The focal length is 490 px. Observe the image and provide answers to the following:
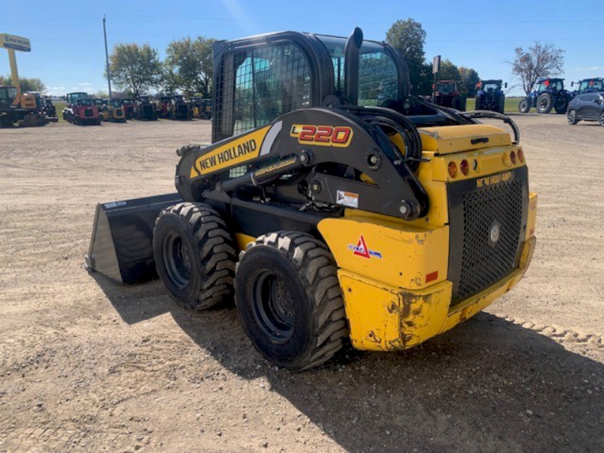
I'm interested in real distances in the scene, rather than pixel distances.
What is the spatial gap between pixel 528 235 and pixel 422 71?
157 ft

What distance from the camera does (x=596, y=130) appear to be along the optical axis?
2139 centimetres

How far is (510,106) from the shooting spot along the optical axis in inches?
2089

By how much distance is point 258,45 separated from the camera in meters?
4.00

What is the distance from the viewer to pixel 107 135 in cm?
2353

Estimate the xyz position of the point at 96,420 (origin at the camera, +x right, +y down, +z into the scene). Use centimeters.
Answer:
(-126, 118, 299)

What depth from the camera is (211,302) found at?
421cm

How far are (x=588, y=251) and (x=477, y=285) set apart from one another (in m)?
3.59

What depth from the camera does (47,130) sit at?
2705 cm

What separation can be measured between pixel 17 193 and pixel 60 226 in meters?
3.33

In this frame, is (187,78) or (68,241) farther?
(187,78)

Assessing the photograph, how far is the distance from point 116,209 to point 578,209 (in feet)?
23.3

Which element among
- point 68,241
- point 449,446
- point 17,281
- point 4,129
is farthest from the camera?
point 4,129

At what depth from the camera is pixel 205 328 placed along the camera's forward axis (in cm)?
413

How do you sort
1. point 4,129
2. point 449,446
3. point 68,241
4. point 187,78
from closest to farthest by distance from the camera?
point 449,446
point 68,241
point 4,129
point 187,78

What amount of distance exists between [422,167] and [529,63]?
69099 millimetres

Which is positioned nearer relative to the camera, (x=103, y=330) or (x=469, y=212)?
(x=469, y=212)

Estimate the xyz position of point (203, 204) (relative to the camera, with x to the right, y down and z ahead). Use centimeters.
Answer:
(-89, -20, 443)

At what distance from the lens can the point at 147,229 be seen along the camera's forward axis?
5.16 meters

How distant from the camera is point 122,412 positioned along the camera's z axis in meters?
3.06

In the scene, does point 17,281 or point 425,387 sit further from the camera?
point 17,281

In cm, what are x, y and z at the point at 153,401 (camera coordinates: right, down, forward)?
(-96, 113, 317)

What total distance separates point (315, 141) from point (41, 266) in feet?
13.3
